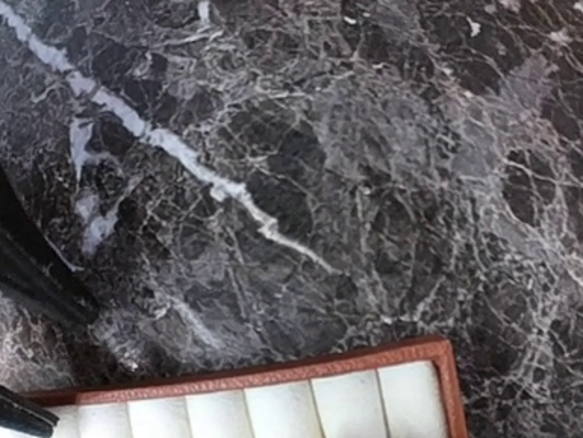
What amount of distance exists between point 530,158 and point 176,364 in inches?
4.24

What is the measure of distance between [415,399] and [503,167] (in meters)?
0.063

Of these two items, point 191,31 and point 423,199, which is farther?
point 191,31

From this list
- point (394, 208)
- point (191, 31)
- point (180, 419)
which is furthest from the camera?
point (191, 31)

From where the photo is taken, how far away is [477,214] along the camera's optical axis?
124 mm

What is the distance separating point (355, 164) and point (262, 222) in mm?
28

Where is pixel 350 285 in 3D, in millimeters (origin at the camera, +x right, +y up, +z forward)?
(15, -17, 128)

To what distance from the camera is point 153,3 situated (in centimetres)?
15.6

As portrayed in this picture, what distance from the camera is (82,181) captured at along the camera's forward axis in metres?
0.149

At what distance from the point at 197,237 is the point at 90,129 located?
0.169 feet

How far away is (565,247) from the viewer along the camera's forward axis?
118mm

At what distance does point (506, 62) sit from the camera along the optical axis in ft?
0.424

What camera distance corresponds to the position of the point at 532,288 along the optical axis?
11.8 cm

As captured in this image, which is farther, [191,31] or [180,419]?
[191,31]

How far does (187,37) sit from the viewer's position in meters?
0.151

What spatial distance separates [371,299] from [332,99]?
5.4 centimetres

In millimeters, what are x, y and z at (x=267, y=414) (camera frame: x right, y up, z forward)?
(-6, -42, 106)

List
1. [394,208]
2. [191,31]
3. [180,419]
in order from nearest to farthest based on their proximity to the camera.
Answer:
[180,419], [394,208], [191,31]

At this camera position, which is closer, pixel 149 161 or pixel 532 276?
pixel 532 276

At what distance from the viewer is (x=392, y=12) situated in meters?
0.139

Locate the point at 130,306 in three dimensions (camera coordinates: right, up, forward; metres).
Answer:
(-0.045, -0.024, 0.139)

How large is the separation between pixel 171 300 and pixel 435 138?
0.268 ft

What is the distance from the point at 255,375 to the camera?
4.14 inches
